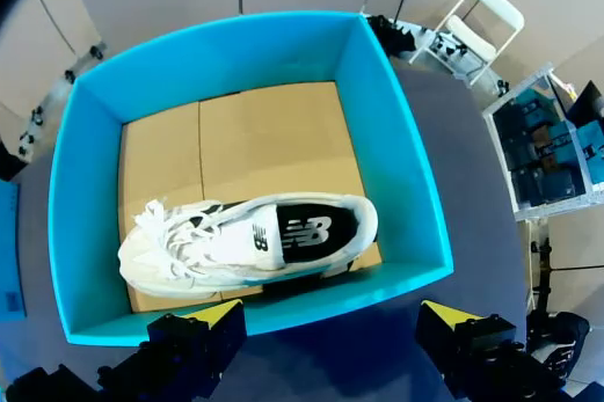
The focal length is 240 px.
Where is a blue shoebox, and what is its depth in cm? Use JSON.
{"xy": [189, 65], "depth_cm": 22.0}
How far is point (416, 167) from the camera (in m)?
0.20
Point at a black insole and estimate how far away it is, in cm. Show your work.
Location: (307, 232)
Edge pixels: (316, 204), (320, 257)
Size in pixels = √((320 − 316)² + (257 − 204)²) = 53 px
True size ≈ 4.6 cm
Distance = focal length × true size / size in pixels = 240 × 4.6 / 53 = 20.8 cm
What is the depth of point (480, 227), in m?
0.37
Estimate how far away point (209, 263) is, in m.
0.19
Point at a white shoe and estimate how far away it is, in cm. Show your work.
Location: (194, 250)
Edge pixels: (246, 201), (250, 285)
Size in pixels = √((250 − 246)² + (285 − 201)²) = 84 px
True size ≈ 6.9 cm
Distance = focal length × true size / size in pixels = 240 × 6.9 / 84 = 19.7 cm
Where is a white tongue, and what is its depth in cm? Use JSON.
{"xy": [248, 241], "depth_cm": 19.0}
